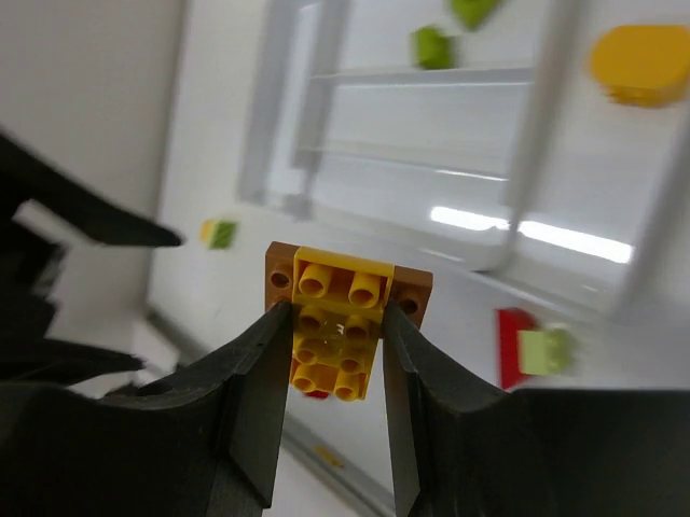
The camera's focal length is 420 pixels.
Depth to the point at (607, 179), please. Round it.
12 inches
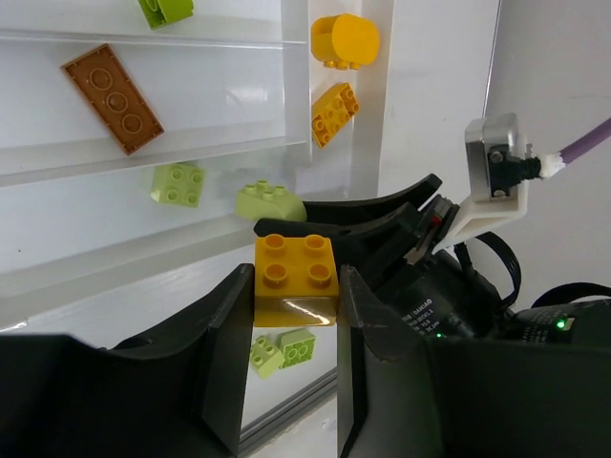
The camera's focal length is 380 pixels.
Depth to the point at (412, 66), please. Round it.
18 inches
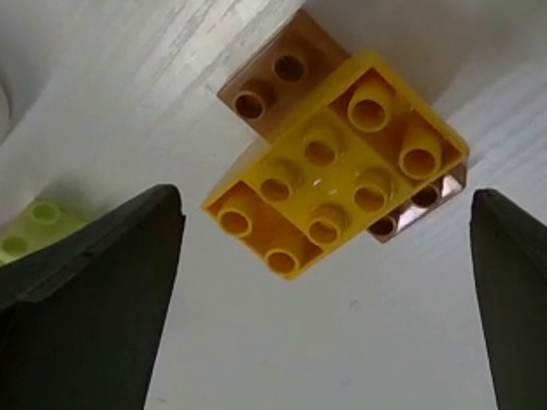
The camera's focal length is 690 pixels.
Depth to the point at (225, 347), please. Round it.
10 inches
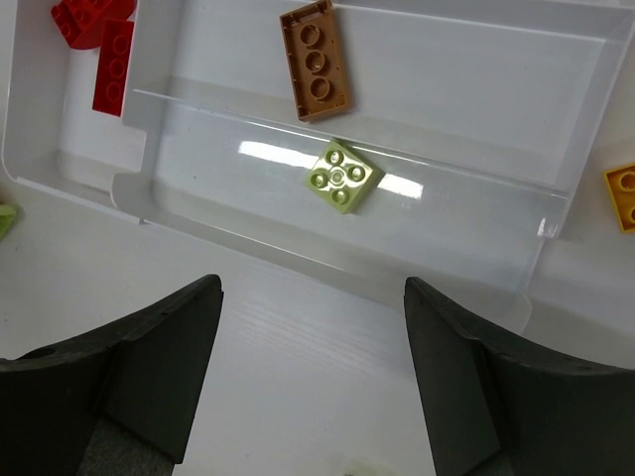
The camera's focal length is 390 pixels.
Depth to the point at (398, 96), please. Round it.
9 inches
